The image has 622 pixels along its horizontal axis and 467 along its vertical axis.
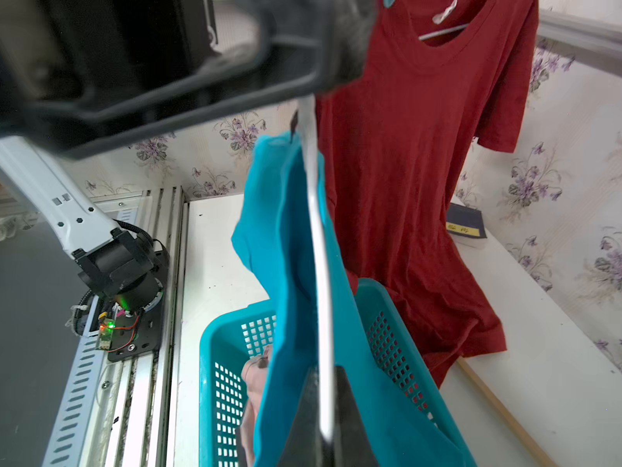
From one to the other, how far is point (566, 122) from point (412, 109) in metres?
0.421

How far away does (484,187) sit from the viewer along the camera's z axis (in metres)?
0.653

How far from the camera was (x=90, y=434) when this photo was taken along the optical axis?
364mm

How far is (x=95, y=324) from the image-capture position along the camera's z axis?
465 mm

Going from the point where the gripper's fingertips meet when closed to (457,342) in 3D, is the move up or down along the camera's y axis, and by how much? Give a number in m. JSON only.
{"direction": "down", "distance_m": 0.107}

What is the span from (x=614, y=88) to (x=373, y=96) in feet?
1.570

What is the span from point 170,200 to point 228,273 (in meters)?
0.278

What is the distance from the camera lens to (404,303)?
46.2 centimetres

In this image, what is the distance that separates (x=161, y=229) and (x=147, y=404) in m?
0.341

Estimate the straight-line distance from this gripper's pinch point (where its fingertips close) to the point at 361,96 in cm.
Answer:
22.1

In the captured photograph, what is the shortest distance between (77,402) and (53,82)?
491 millimetres

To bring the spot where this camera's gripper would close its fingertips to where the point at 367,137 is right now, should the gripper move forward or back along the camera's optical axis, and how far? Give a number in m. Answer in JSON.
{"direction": "forward", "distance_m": 0.172}

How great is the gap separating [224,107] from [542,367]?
23.46 inches

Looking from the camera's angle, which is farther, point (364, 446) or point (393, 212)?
point (393, 212)

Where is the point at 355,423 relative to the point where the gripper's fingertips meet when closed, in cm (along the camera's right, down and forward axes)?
(0.6, -0.4, -2.7)

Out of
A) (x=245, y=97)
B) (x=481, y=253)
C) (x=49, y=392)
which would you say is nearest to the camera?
(x=245, y=97)

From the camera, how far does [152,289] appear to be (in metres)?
0.469

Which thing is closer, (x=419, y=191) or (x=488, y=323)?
(x=419, y=191)

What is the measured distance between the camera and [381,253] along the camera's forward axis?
425 millimetres

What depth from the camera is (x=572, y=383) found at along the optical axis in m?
0.405

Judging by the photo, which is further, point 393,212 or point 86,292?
point 86,292

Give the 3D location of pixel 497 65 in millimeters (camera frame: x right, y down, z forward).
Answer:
(269, -225, 360)

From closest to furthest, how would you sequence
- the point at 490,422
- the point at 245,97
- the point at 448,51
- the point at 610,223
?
the point at 245,97 → the point at 448,51 → the point at 490,422 → the point at 610,223

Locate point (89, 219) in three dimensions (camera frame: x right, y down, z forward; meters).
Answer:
(-0.292, -0.018, 0.363)

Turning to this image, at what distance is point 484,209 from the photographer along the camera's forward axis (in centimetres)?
66.1

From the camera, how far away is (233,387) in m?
0.365

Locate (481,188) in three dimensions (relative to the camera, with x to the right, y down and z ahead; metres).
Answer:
(0.451, -0.109, 0.663)
